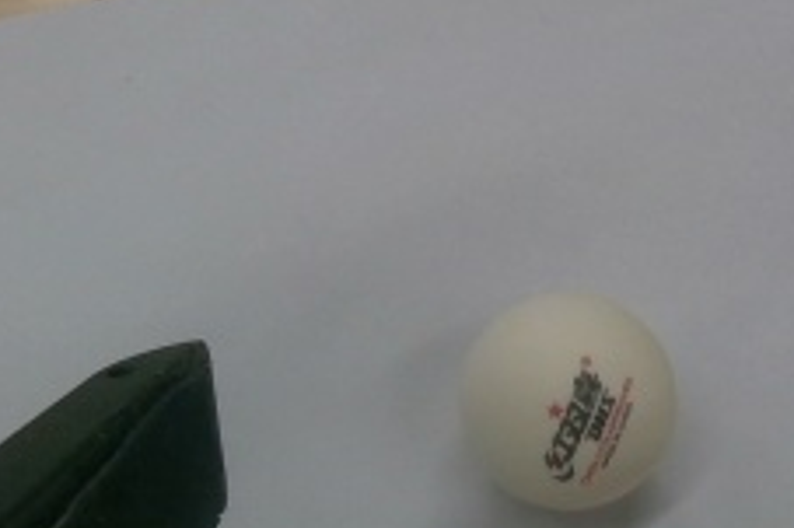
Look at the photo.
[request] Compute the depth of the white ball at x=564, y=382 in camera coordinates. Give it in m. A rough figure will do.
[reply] Close to 0.12 m.
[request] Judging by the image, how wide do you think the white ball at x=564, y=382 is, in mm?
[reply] Roughly 36 mm.
